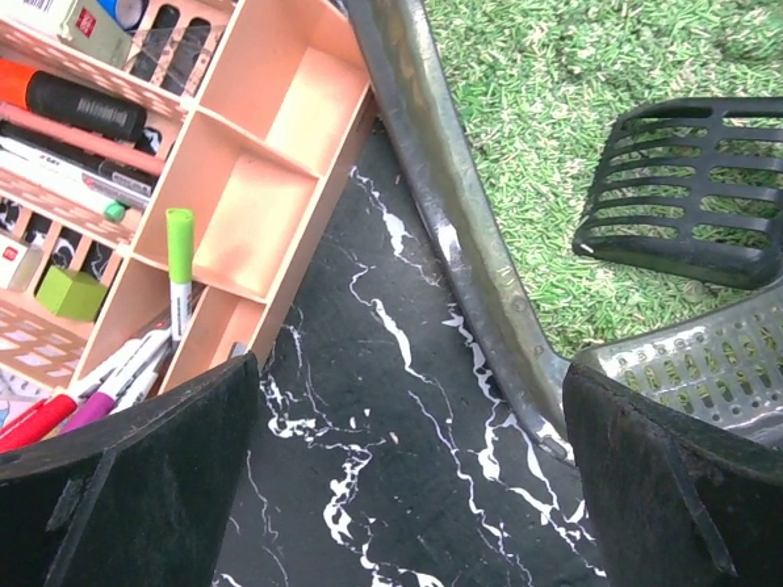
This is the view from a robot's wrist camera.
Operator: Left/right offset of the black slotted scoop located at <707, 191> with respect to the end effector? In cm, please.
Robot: 15.2 cm to the right or so.
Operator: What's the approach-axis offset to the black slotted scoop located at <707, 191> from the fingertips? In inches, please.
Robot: About 5.2 in along the axis.
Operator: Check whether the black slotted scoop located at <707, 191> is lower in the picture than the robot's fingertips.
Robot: No.
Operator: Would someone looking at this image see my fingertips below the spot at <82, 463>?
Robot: No.
